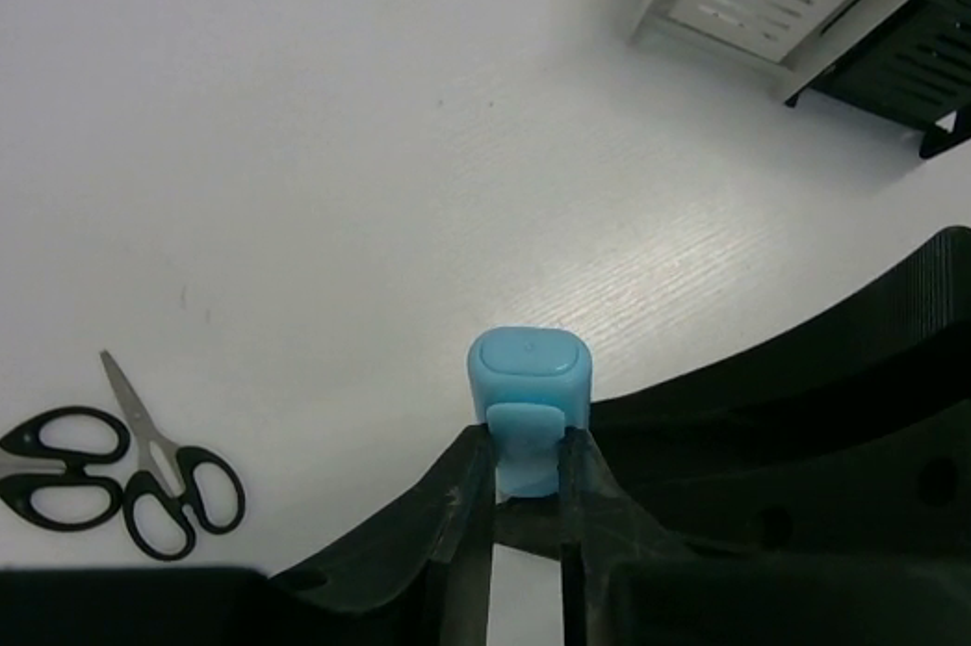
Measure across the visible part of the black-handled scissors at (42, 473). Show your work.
True size ~ 5.7 cm
Endpoints: (42, 414), (42, 526)
Size in pixels = 526 - 414 = 112 px
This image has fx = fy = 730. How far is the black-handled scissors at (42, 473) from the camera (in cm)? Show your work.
Depth = focal length * true size / size in pixels = 730 * 5.7 / 112 = 37.2 cm
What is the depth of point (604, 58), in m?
0.445
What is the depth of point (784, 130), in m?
0.463
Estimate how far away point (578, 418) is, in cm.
14.1
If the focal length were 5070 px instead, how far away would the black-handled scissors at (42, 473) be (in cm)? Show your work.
Depth = focal length * true size / size in pixels = 5070 * 5.7 / 112 = 258.0 cm
